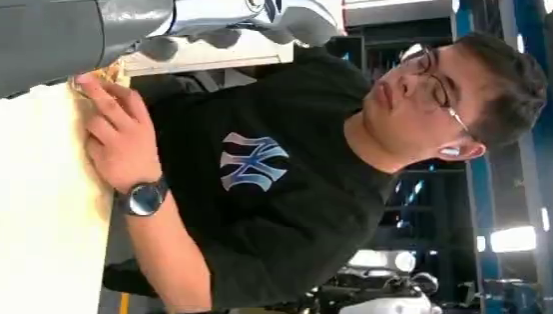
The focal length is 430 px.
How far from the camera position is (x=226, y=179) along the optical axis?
71.5cm

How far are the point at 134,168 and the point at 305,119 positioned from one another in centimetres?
31.1

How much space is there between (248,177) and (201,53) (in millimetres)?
228

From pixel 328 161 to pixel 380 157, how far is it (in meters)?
0.081

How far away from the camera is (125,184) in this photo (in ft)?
1.789

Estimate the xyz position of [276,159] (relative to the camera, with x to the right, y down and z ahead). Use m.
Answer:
(-0.003, 0.003, 0.712)

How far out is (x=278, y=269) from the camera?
64.5cm

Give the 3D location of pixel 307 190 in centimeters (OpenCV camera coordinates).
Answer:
(4.7, 5.2, 68.4)

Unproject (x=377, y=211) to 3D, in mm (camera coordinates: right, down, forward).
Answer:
(161, 87, 716)

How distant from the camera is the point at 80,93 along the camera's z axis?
0.525 metres

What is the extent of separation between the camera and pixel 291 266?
2.133 feet

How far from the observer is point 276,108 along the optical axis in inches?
29.43

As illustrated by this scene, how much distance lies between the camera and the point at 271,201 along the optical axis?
0.681 meters

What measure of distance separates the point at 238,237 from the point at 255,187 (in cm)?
8.7

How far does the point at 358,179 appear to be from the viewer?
702mm

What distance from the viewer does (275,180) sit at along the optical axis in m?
0.695

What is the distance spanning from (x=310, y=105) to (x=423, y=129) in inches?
7.60

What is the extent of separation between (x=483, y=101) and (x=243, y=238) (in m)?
0.385
